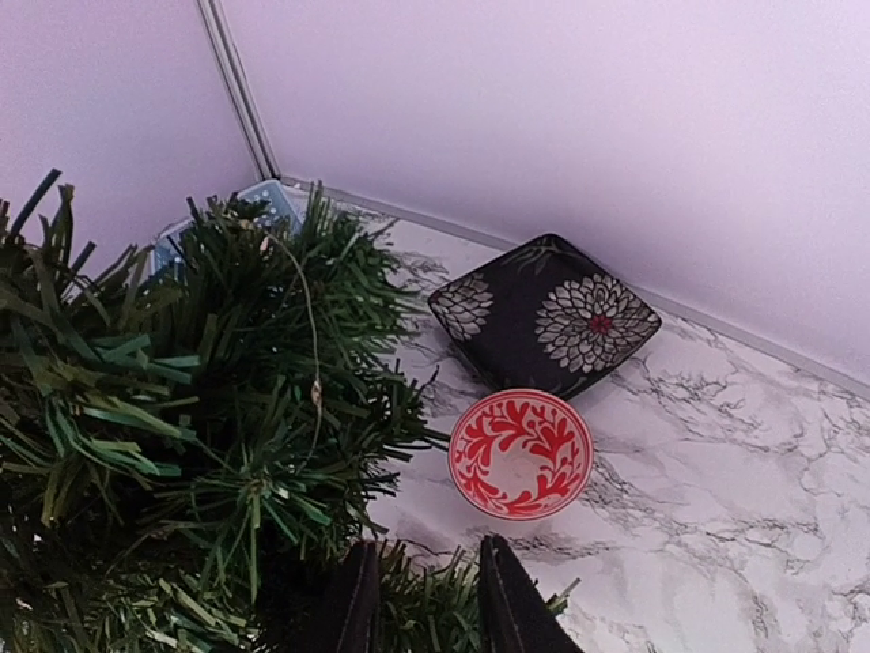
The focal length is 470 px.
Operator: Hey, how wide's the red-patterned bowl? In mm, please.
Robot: around 114mm
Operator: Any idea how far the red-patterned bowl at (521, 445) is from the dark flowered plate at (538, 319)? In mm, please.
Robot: around 155mm
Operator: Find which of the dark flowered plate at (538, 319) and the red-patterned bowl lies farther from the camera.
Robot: the dark flowered plate
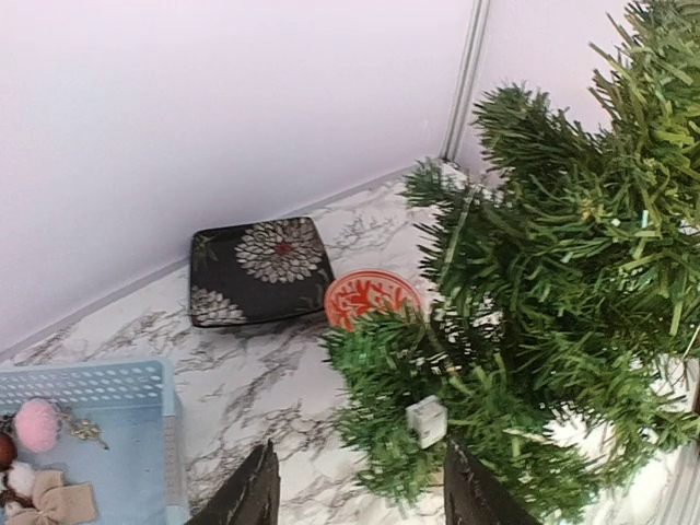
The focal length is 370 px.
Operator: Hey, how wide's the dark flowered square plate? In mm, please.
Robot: around 194mm
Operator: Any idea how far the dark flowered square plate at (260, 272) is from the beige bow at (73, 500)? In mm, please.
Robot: around 380mm
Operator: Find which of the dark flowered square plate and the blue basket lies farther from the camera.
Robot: the dark flowered square plate
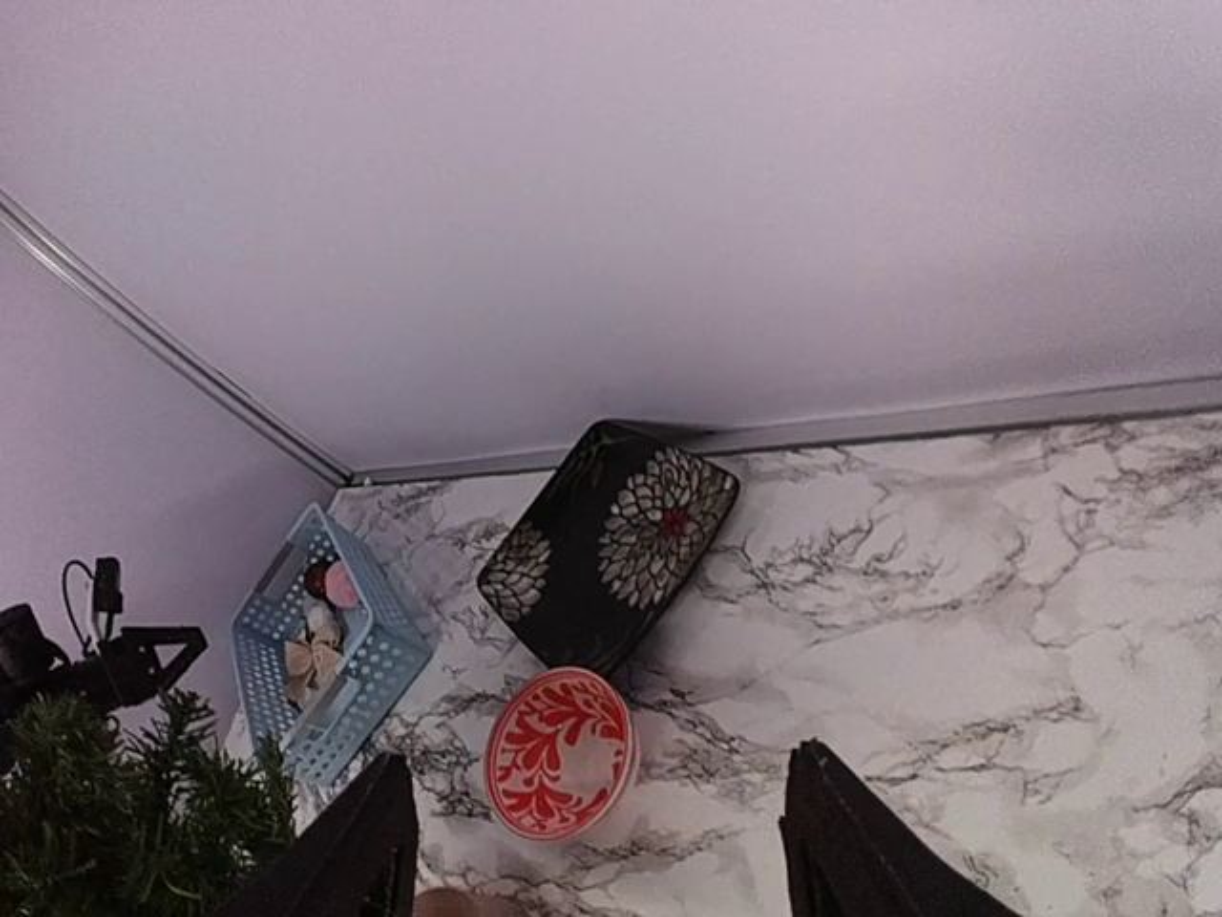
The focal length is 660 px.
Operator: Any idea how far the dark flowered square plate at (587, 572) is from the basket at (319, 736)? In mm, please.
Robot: around 303mm
